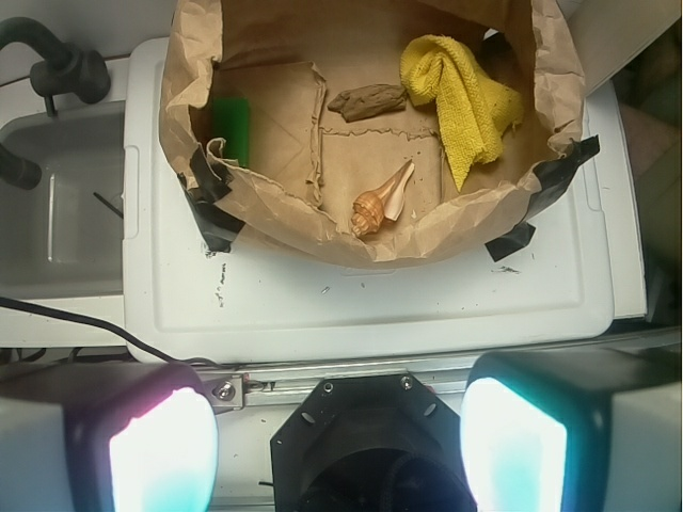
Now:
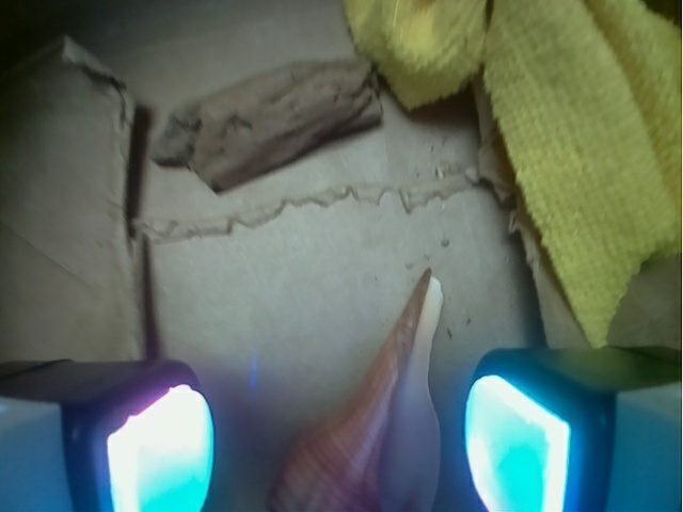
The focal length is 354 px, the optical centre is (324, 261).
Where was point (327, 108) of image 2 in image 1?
[388, 101]
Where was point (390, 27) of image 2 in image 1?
[412, 79]
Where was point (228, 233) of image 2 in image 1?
[348, 135]
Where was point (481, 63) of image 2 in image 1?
[436, 95]
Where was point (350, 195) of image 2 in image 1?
[390, 131]
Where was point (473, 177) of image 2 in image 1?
[432, 132]
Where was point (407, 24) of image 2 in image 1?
[417, 79]
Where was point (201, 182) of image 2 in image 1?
[342, 118]
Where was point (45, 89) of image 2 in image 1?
[293, 74]
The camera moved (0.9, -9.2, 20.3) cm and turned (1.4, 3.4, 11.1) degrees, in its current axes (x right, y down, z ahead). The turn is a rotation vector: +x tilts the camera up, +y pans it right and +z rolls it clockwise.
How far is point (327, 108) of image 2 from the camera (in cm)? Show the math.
Same point in image 1: (388, 101)
Lens distortion: small
Without the rotation = (388, 101) rotated by (-1.4, -3.4, -11.1) degrees = (336, 105)
Shift in x = 336 - 327 = 9 px, too small to triangulate
Estimated depth ~ 9.0 cm
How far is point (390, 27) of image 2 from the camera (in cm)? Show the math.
Same point in image 1: (412, 79)
Lens distortion: too large to triangulate
Estimated depth ~ 8.3 cm
